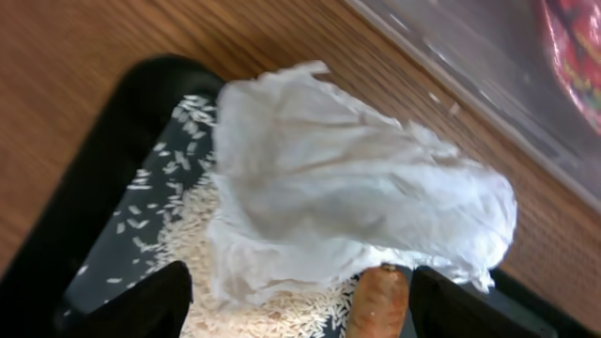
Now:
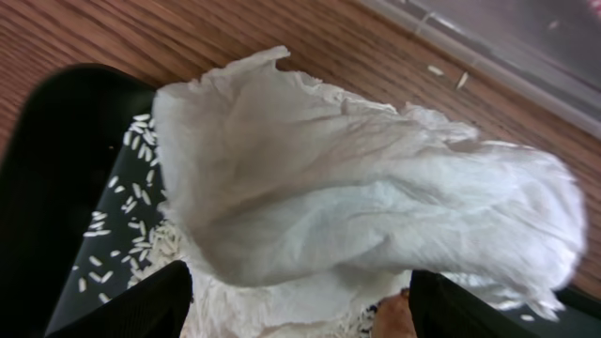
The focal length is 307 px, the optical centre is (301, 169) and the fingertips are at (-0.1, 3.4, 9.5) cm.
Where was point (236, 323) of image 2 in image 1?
[248, 274]
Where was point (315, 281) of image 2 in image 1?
[318, 247]
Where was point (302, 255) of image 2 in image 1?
[316, 224]
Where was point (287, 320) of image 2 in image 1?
[290, 277]
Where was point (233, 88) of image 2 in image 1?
[284, 91]
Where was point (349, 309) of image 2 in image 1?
[339, 274]
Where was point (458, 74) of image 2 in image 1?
[451, 103]
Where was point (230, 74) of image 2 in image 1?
[283, 80]
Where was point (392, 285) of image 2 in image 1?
[375, 259]
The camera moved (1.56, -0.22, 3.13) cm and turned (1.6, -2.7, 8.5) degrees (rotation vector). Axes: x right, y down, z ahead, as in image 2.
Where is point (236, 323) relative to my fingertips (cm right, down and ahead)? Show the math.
In image 1: (248, 274)
Lens distortion: small
Corrected for the turn = (248, 274) rotated by (-1.6, 2.7, -8.5) degrees = (279, 289)
Parallax in x = 279 - 236 = 43 px
Pixels from centre = 279 - 301 = -22 px
Depth = (focal length * move right - pixels from centre * move ahead) / parallax = (307 * 1.56 - (-22) * 3.13) / 43 = (478.92 - (-68.86)) / 43 = 547.78 / 43 = 12.7 cm
Right of the camera = (x - centre x) * depth / focal length = (236 - 301) * 12.7 / 307 = -2.7 cm
Down from the camera = (y - centre y) * depth / focal length = (323 - 169) * 12.7 / 307 = 6.4 cm
From the fingertips = (right, down, depth) - fingertips = (-2.7, 6.4, 12.7) - (-0.1, 3.4, 9.5) = (-2.6, 3.0, 3.2) cm
Between the fingers? no
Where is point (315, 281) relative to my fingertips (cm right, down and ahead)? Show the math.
In image 1: (318, 247)
Lens distortion: small
Corrected for the turn = (318, 247) rotated by (-1.6, 2.7, -8.5) degrees = (345, 252)
Parallax in x = 345 - 315 = 30 px
Pixels from centre = 345 - 301 = 44 px
Depth = (focal length * move right - pixels from centre * move ahead) / parallax = (307 * 1.56 - 44 * 3.13) / 30 = (478.92 - 137.72) / 30 = 341.2 / 30 = 11.4 cm
Right of the camera = (x - centre x) * depth / focal length = (315 - 301) * 11.4 / 307 = 0.5 cm
Down from the camera = (y - centre y) * depth / focal length = (281 - 169) * 11.4 / 307 = 4.2 cm
From the fingertips = (right, down, depth) - fingertips = (0.5, 4.2, 11.4) - (-0.1, 3.4, 9.5) = (0.6, 0.8, 1.9) cm
Between the fingers? maybe
